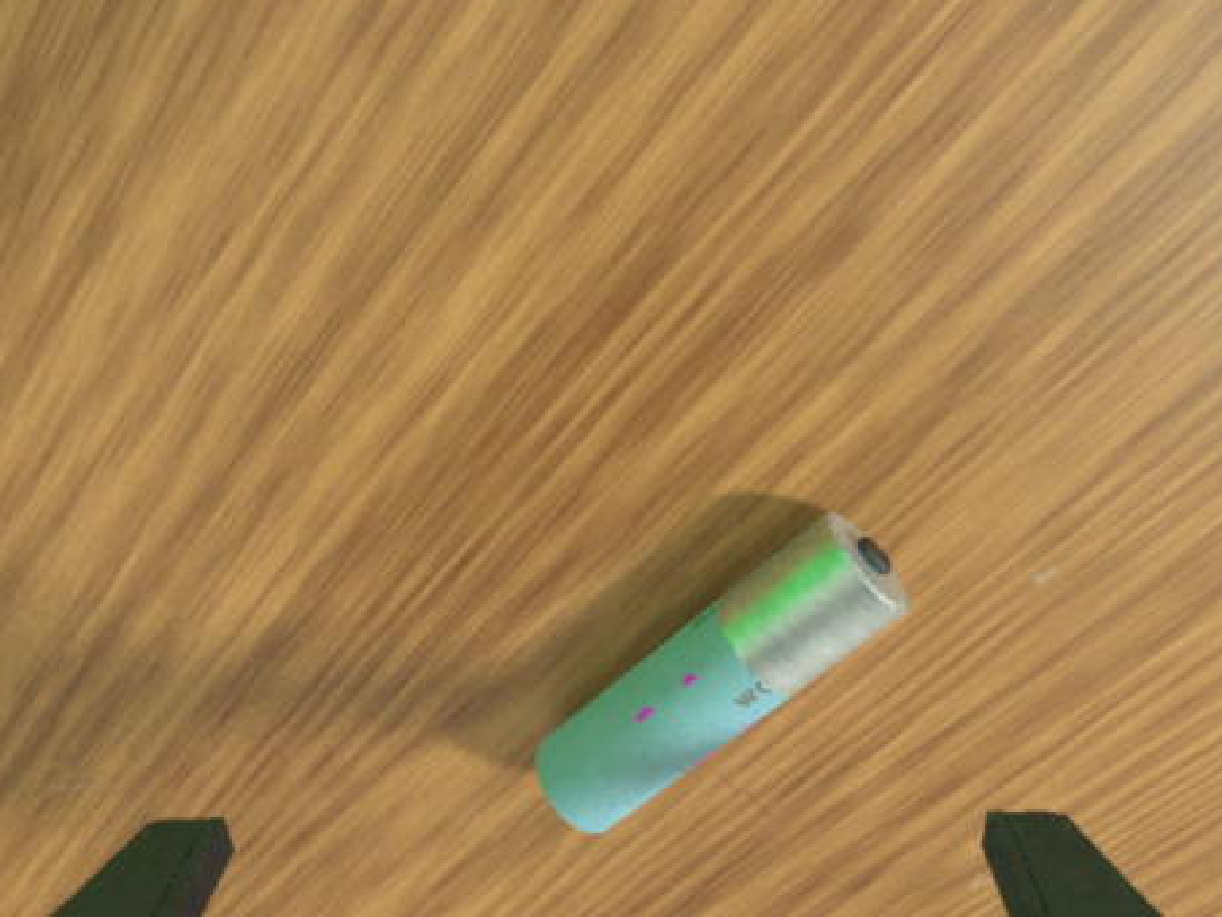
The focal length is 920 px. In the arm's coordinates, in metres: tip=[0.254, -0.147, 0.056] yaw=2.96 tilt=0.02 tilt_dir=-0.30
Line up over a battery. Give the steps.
Battery: pixel (721, 672)
Spot straight below the gripper: (609, 757)
Offset right in the image ≈ 0.014 m
Offset up in the image ≈ 0.013 m
Image right, in the arm's axes = (cos(yaw), sin(yaw)) = (cos(2.96), sin(2.96)) = (-0.984, 0.181)
Image up, in the arm's axes = (-sin(yaw), cos(yaw)) = (-0.181, -0.984)
Move = offset right × image right + offset up × image up = 0.014 × (-0.984, 0.181) + 0.013 × (-0.181, -0.984) = (-0.016, -0.010) m
Goal = tip + move = (0.254, -0.147) + (-0.016, -0.010) = (0.238, -0.157) m
Length of the move = √((-0.016)² + (-0.010)²) = 0.019 m
Lined up to begin with (within 0.02 m)? 0.019 < 0.02, so yes
